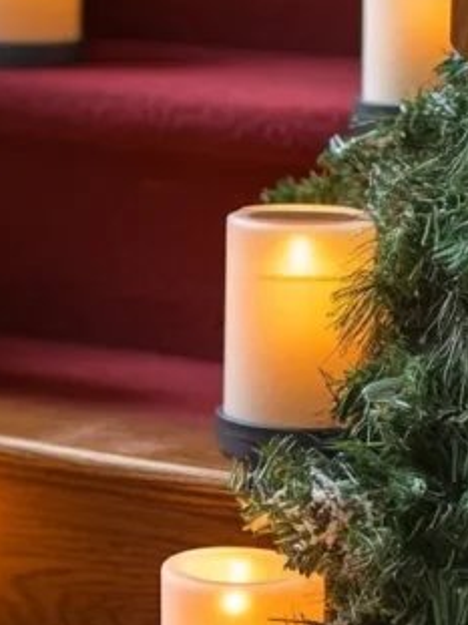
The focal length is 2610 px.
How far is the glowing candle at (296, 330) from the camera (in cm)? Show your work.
Edge pixels: (260, 204), (247, 456)
Actual size ≈ 18.5 cm
Size in the image = √((260 - 247)² + (456 - 204)²) = 252 px
Distance from the camera = focal length · actual size / size in the image = 2610 · 18.5 / 252 = 191.6 cm
